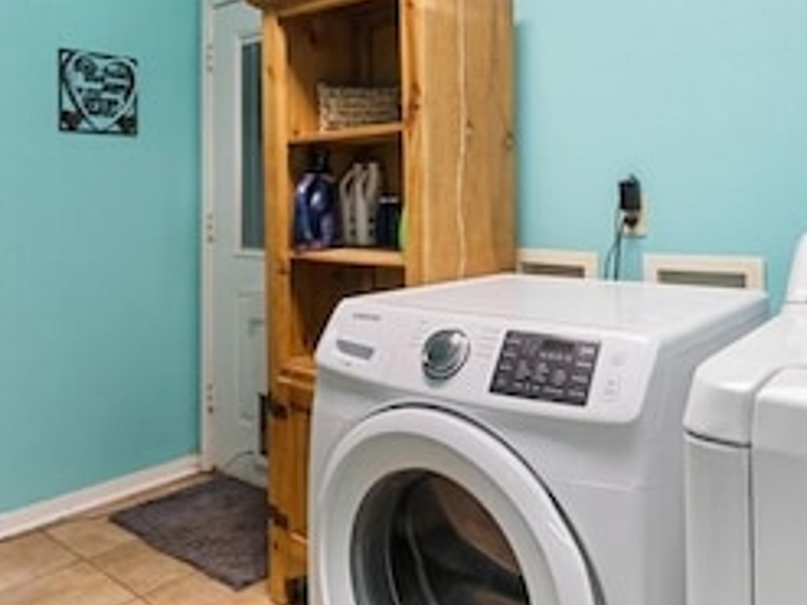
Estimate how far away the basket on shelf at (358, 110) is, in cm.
221.5
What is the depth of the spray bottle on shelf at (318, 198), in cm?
220.5
